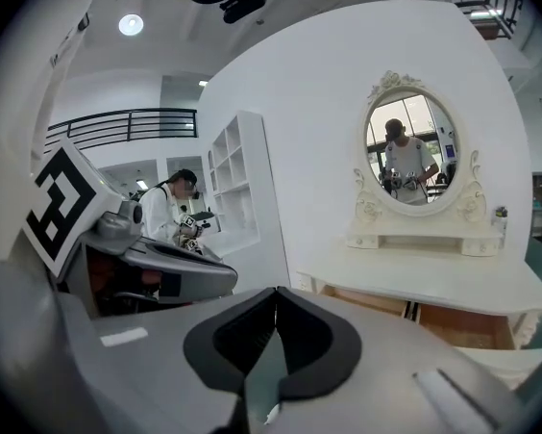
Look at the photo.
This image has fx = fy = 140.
### In terms of distance from the camera, does point (320, 209) exceed point (244, 172)?
A. No B. Yes
A

### Judging from the image, how far is point (231, 260) from point (216, 167)?
A. 3.7 m B. 1.7 m C. 1.2 m D. 2.5 m
C

### Which of point (216, 167) and point (268, 230) is the camera farther from?
A. point (268, 230) B. point (216, 167)
B

### What is the depth value of point (160, 140)?
A. 3.7 m B. 2.6 m
B

### What is the distance between the camera and point (157, 132)?
A. 12.5 m B. 2.7 m C. 5.8 m D. 1.2 m
B

